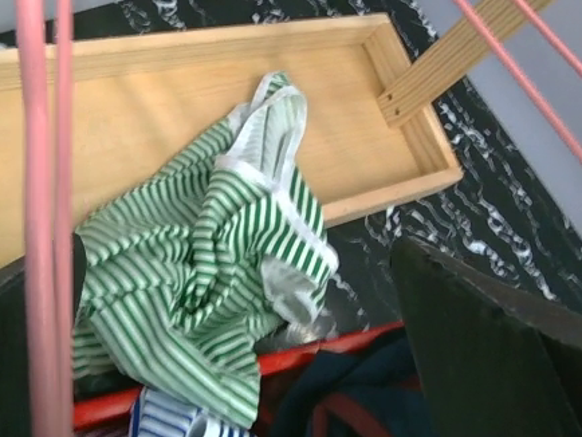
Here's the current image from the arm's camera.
The image puts the point at (352, 307) at a depth of 58.4 cm.
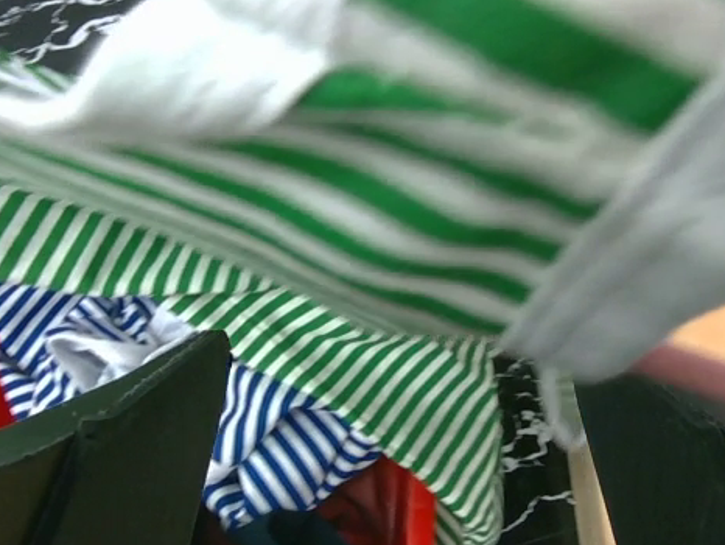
The image puts the point at (389, 372) at a depth of 31.1 cm.
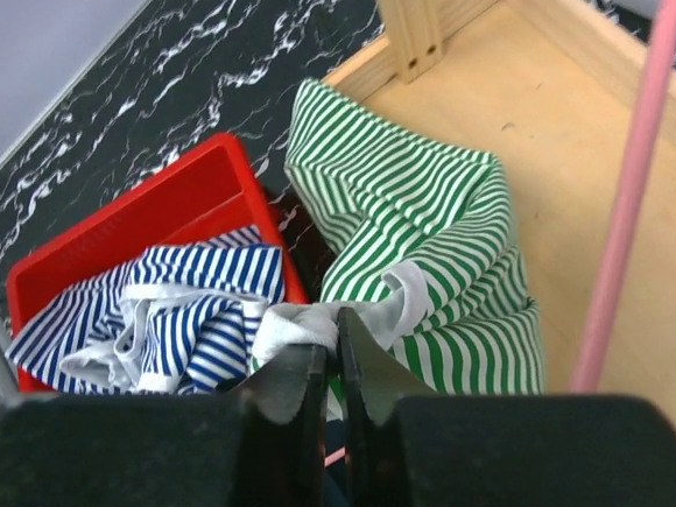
The image puts the point at (640, 71) at a depth of 35.4 cm.
